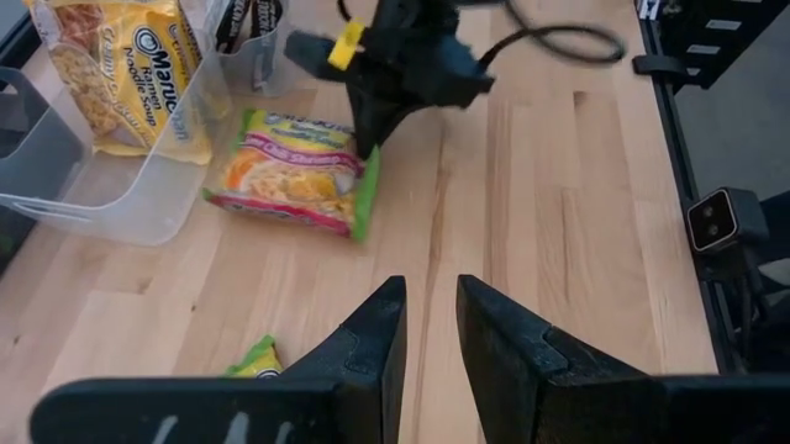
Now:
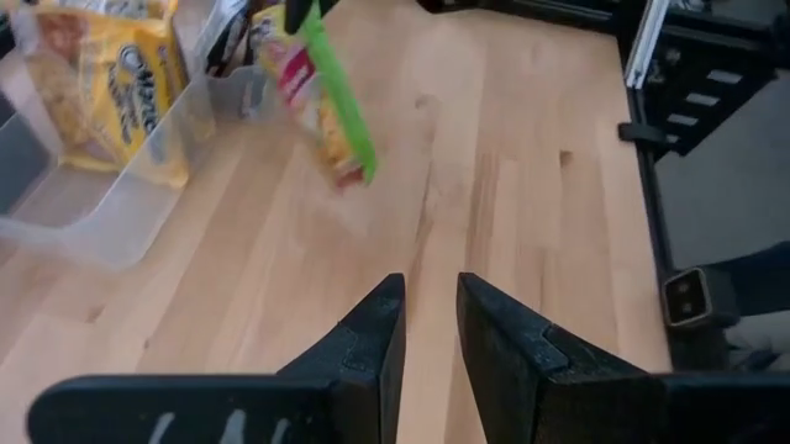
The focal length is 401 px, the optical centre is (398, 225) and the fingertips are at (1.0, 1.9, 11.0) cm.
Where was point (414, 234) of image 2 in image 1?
[433, 186]
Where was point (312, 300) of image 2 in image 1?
[340, 258]
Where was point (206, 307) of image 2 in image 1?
[243, 272]
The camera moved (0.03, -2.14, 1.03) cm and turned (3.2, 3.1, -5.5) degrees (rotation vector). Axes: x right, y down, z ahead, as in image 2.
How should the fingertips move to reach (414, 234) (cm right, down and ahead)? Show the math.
Same point in image 1: (433, 186)
Lens distortion: small
With the camera's turn undone = (433, 186) rotated by (-3.2, -3.1, 5.5) degrees = (414, 211)
Disparity in y = 211 - 234 = -23 px
Pixels from centre = 211 - 225 = -14 px
Depth = (focal length · move down - pixels from centre · move ahead) / disparity = (401 · (-2.14) - (-14) · 1.03) / (-23) = (-858.14 - (-14.42)) / (-23) = -843.72 / (-23) = 36.7 cm
Right of the camera = (x - centre x) · depth / focal length = (414 - 398) · 36.7 / 401 = 1.5 cm
Down from the camera = (y - centre y) · depth / focal length = (234 - 225) · 36.7 / 401 = 0.8 cm
Offset = (right, down, depth) - fingertips = (1.5, 0.8, 36.7) - (1.0, 1.9, 11.0) = (0.5, -1.1, 25.7) cm
Would the fingertips close on that exact spot? no
